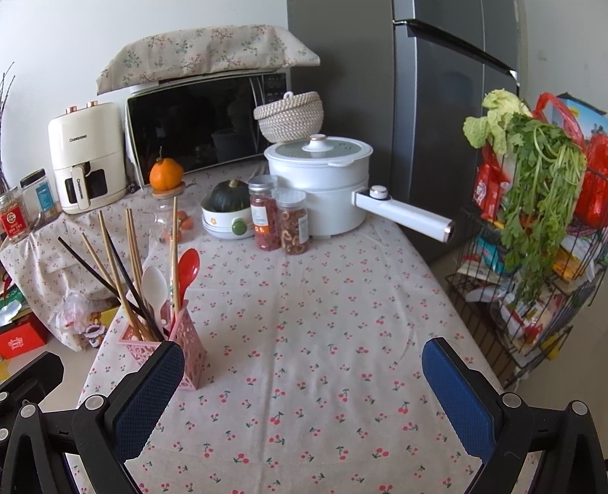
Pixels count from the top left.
Q1. Range to the holder at (190, 342)?
Options: 32.9 cm | 16.5 cm | 8.3 cm
A1. 32.9 cm

Q2. I want to know how far the white electric pot at (319, 182) is from the camera.
Options: 53.6 cm | 112.1 cm
A2. 53.6 cm

Q3. Give me the depth of the dark squash at (230, 197).
Options: 61.0 cm | 127.3 cm | 29.3 cm
A3. 61.0 cm

Q4. what depth is point (320, 372) at
Options: 61.6 cm | 11.4 cm | 35.1 cm | 20.0 cm
A4. 35.1 cm

